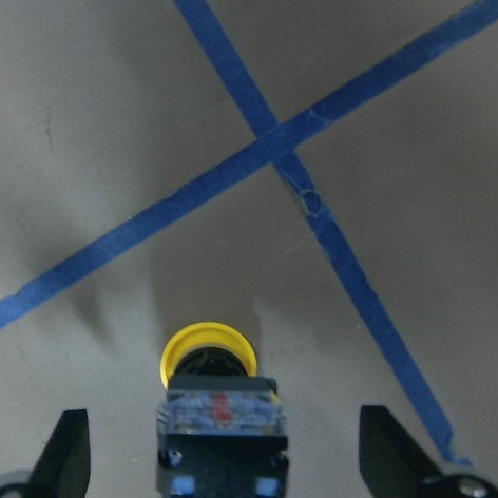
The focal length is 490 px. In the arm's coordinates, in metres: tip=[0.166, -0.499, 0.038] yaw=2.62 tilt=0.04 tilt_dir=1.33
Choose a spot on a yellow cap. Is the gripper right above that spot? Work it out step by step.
Yellow cap: at (199, 334)
Spot straight below the gripper: (221, 422)
Offset right in the picture ≈ -0.006 m
Offset up in the picture ≈ 0.018 m
Picture right, in the arm's axes = (cos(yaw), sin(yaw)) = (cos(2.62), sin(2.62)) = (-0.867, 0.498)
Picture up, in the arm's axes = (-sin(yaw), cos(yaw)) = (-0.498, -0.867)
Move = offset right * picture right + offset up * picture up = -0.006 * (-0.867, 0.498) + 0.018 * (-0.498, -0.867) = (-0.004, -0.019) m
New position = tip + move = (0.166, -0.499) + (-0.004, -0.019) = (0.162, -0.518) m
Length of the move = sqrt((-0.004)^2 + (-0.019)^2) = 0.019 m
Lined up (within 0.02 m)? 0.019 < 0.02, so yes
